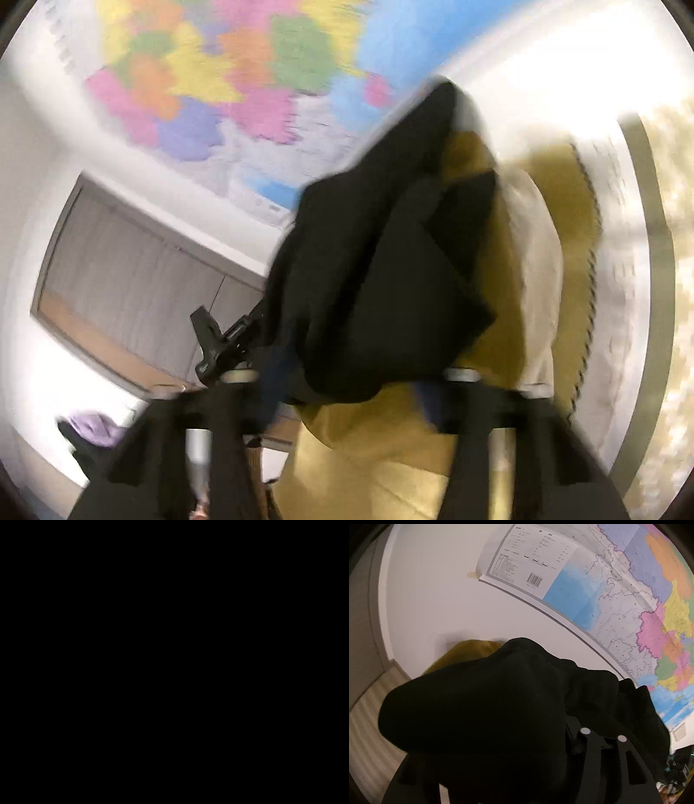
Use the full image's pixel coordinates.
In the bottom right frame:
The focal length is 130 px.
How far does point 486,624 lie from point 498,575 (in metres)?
0.116

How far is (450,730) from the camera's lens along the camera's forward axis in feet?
0.219

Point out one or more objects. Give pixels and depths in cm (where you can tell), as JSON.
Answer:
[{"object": "wall map", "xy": [619, 595], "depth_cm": 15.7}, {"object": "black garment", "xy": [483, 707]}]

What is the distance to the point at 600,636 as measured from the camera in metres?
0.214

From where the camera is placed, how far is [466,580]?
235 millimetres

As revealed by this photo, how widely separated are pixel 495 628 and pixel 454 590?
6.25 inches

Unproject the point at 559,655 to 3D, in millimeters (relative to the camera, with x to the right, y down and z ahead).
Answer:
(77, -34, 264)

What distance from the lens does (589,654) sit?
24.2 centimetres

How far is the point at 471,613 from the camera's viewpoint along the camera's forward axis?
0.280 metres

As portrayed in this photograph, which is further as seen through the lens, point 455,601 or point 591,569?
point 455,601

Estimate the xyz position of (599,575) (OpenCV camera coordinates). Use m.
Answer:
(0.132, -0.164, 0.152)

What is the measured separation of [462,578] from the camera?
0.234 metres

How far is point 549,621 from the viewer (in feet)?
0.774

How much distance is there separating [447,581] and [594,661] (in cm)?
40.8

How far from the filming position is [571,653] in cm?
25.5

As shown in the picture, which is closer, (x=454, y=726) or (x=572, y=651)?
(x=454, y=726)

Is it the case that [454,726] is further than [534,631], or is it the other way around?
[534,631]

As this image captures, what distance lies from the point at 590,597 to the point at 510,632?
0.579 ft
